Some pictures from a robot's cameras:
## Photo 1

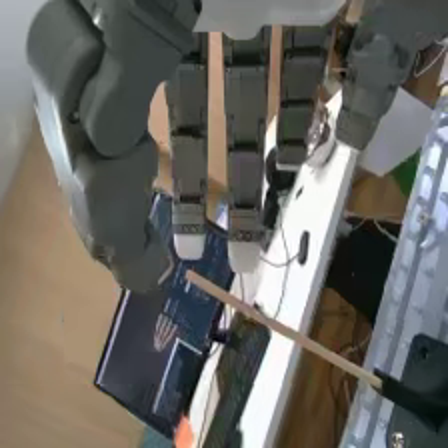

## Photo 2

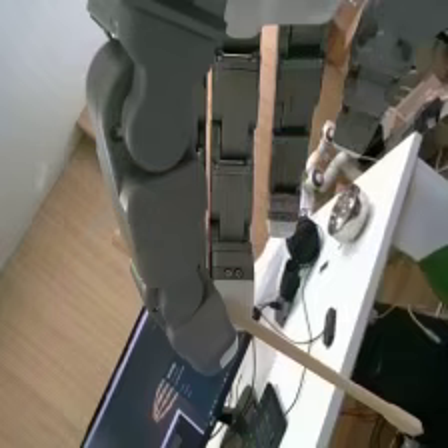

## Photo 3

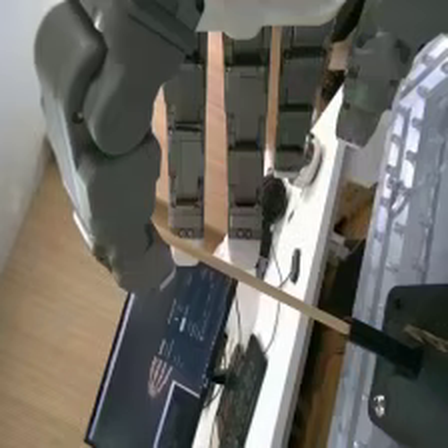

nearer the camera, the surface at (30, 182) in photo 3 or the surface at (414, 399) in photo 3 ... surface at (414, 399) in photo 3
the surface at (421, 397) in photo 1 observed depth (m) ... 0.17
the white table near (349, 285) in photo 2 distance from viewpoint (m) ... 0.58
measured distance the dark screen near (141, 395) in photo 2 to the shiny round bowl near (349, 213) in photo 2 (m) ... 0.70
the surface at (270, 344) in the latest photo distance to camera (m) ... 0.63
